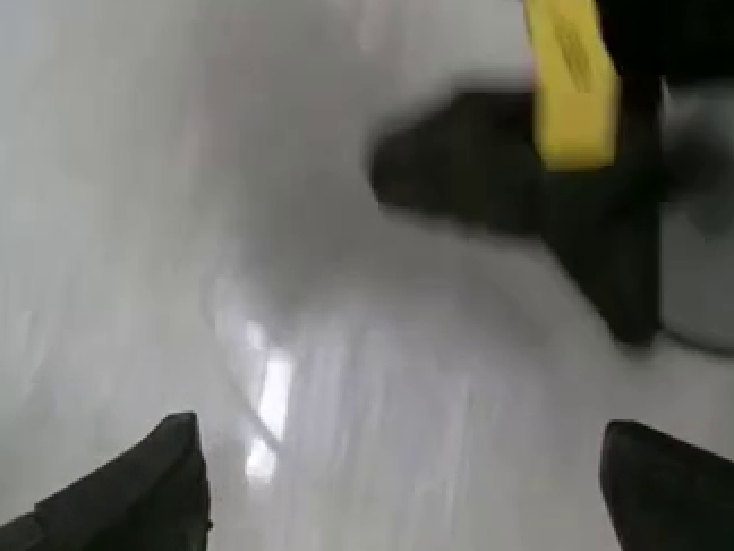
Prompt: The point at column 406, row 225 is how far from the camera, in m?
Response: About 0.242 m

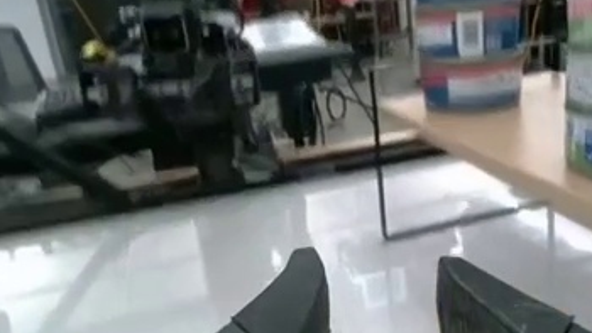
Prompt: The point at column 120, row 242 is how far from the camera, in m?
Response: About 0.653 m

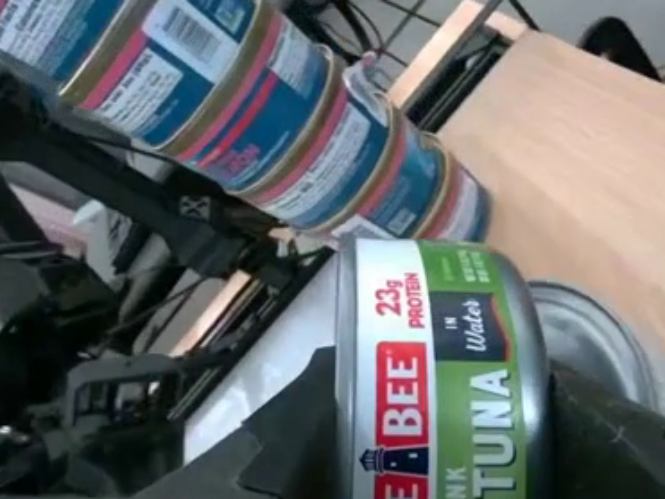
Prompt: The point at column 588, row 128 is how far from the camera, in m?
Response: About 0.303 m

